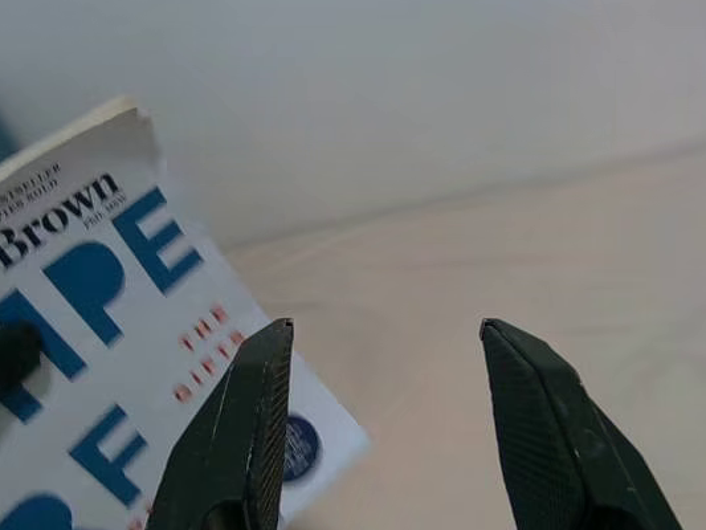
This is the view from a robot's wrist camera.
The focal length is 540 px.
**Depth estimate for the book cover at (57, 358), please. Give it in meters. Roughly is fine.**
0.21

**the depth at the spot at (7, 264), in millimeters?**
206

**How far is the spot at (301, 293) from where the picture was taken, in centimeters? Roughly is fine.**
79

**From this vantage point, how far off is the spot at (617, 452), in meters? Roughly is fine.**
0.07

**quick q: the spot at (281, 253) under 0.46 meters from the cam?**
no

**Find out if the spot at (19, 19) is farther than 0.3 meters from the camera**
yes

